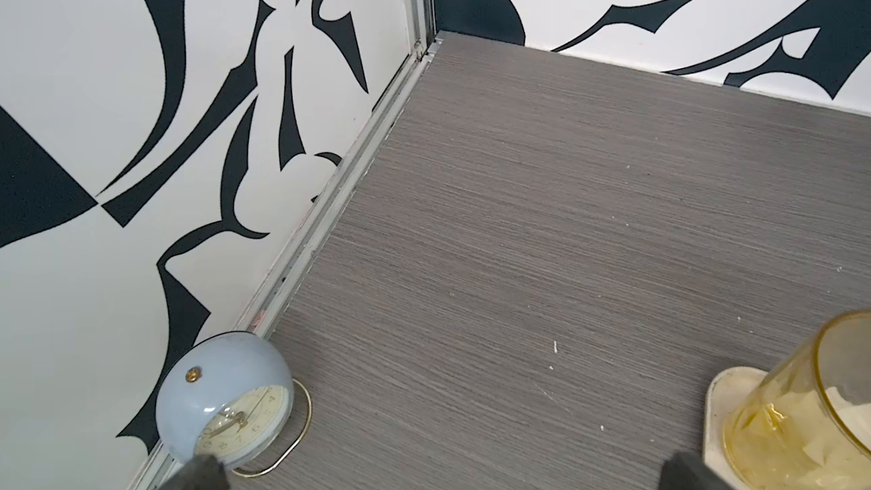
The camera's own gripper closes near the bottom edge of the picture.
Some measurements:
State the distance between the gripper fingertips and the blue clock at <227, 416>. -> roughly 10.0 in
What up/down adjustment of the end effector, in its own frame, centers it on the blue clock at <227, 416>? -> 6.0 in down
